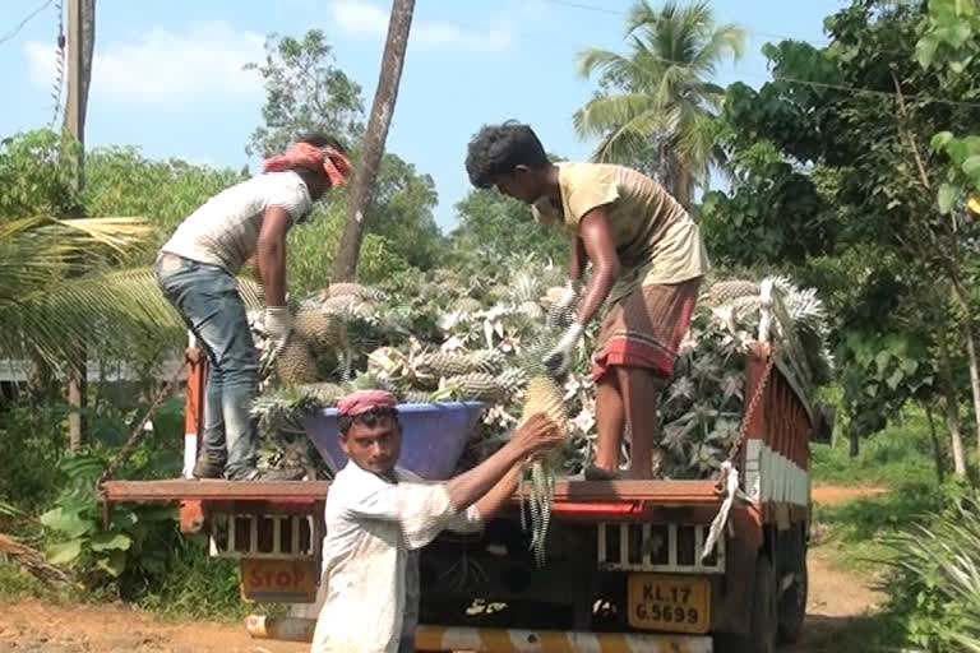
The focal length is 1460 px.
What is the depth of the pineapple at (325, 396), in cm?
523.4
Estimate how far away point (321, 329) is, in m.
5.777
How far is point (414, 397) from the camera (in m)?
5.348
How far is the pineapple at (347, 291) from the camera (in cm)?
659.0
